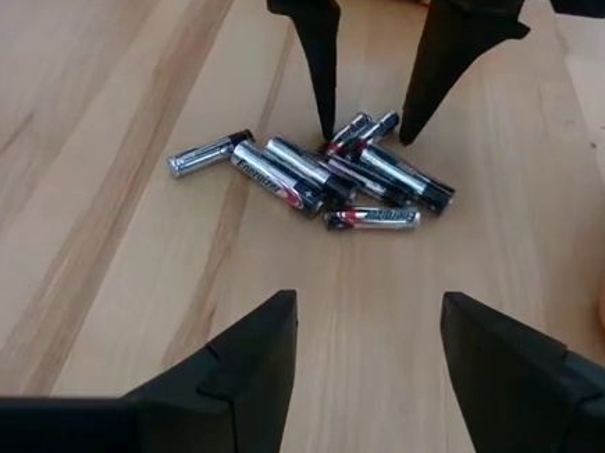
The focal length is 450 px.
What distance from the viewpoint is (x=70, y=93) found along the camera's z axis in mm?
246

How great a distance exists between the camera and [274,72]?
26.9 centimetres

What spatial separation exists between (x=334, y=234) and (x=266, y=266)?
0.034 meters

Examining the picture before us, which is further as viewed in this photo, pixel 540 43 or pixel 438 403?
pixel 540 43

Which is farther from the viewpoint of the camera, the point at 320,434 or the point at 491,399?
the point at 320,434

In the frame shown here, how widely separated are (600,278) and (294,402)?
15.0 cm

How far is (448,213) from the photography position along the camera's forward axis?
21.6 cm

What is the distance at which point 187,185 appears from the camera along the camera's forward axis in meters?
0.215

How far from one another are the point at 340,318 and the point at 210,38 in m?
0.199

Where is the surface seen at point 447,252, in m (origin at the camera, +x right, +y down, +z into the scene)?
(0.066, 0.012, 0.203)

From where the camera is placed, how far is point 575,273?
200mm

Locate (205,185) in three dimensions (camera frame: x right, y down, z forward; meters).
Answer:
(-0.045, -0.019, 0.216)

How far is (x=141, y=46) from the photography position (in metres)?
0.274

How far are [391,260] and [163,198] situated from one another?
0.350ft

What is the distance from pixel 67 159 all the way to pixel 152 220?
0.184ft

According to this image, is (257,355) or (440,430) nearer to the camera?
(257,355)

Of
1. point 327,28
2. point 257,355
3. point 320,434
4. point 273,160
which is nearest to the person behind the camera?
point 257,355

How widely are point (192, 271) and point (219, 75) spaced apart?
0.129m

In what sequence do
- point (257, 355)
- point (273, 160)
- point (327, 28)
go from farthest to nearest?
point (273, 160) → point (327, 28) → point (257, 355)

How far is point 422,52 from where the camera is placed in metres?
0.219

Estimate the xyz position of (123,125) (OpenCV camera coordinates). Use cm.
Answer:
(-9.1, -5.1, 23.5)

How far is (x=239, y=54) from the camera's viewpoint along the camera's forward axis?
27.6 centimetres

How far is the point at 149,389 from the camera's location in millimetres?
61
